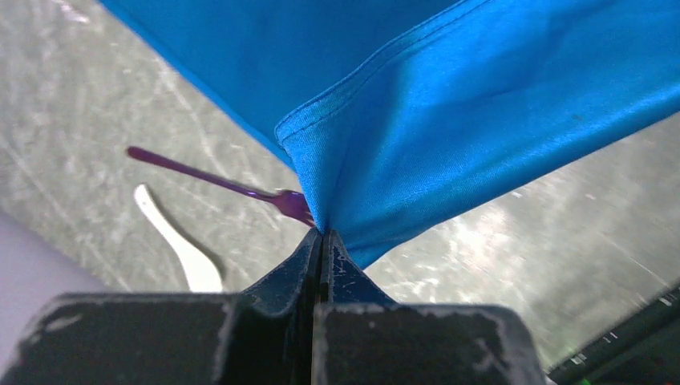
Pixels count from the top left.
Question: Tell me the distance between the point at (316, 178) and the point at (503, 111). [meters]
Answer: Somewhere around 0.11 m.

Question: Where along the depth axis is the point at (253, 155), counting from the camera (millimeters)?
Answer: 289 mm.

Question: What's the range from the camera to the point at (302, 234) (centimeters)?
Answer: Roughly 30 cm from the viewpoint.

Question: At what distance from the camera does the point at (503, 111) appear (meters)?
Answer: The camera is 0.19 m from the point at (503, 111).

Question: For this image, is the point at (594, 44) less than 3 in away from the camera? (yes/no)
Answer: No

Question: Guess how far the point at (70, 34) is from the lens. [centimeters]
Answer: Around 30 cm.

